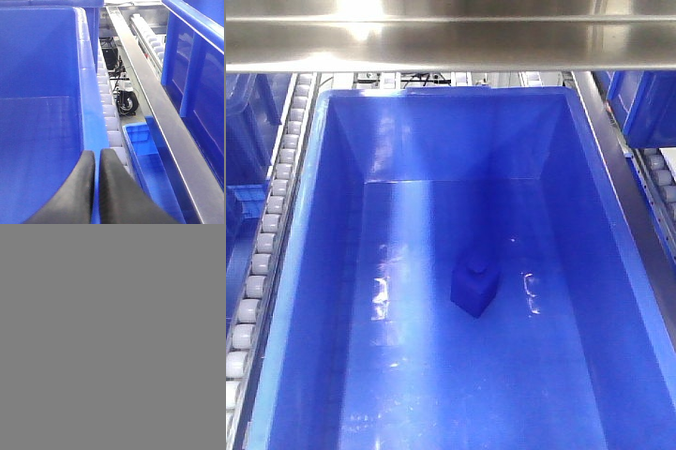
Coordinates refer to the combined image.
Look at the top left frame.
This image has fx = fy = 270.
Length of the straight line joining the small blue tray at <140, 137> and the spot at <107, 215>? Reply in plain English.
The Euclidean distance from the small blue tray at <140, 137> to the spot at <107, 215> measures 97.8 cm.
Which is farther away in this picture, the small blue tray at <140, 137> or the steel rail at <170, 145>? Reply in plain English.
Of the small blue tray at <140, 137> and the steel rail at <170, 145>, the more distant from the viewpoint is the small blue tray.
which is nearer, the blue crate at <89, 80> or the spot at <162, 73>
Reply in plain English.
Between the blue crate at <89, 80> and the spot at <162, 73>, the one that comes first in depth is the blue crate at <89, 80>.
Which one is less deep in the scene, the spot at <90, 70> or the spot at <107, 215>? Reply in plain English.
Out of the spot at <90, 70> and the spot at <107, 215>, closest to the camera is the spot at <107, 215>.
